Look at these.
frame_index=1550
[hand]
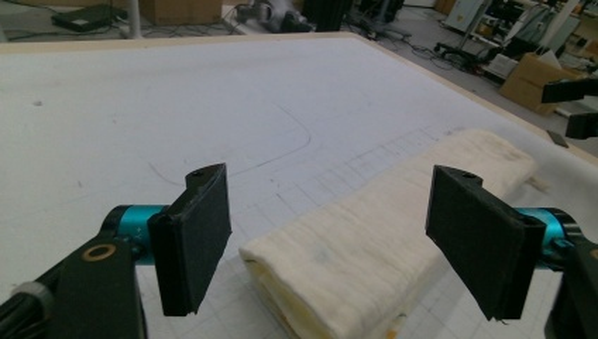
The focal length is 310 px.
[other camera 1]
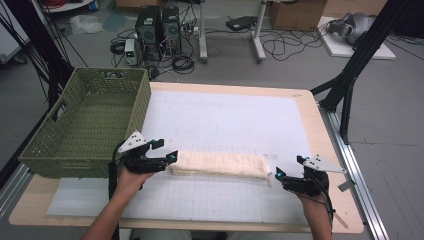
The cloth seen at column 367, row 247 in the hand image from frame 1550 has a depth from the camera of 17.1 cm.
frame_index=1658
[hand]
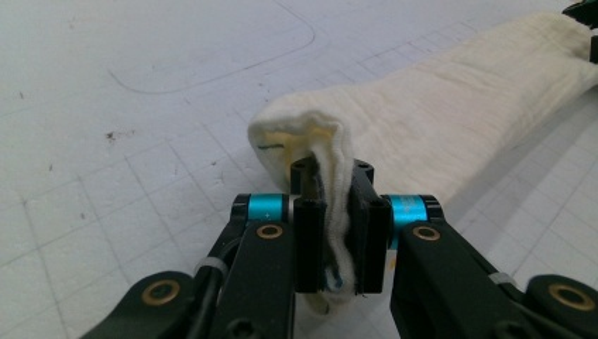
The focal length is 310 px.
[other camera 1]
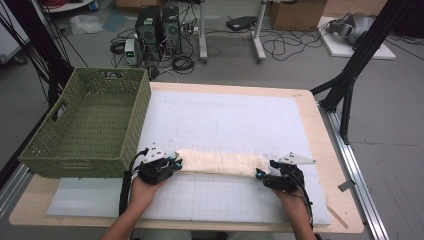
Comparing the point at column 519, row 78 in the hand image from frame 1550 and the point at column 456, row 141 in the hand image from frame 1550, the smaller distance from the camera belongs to the point at column 456, row 141 in the hand image from frame 1550.
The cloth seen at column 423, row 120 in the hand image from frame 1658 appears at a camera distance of 14.9 cm.
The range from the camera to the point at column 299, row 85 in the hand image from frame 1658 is 19.2 cm.
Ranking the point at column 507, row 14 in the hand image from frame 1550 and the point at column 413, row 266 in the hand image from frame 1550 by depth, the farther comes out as the point at column 507, row 14 in the hand image from frame 1550.
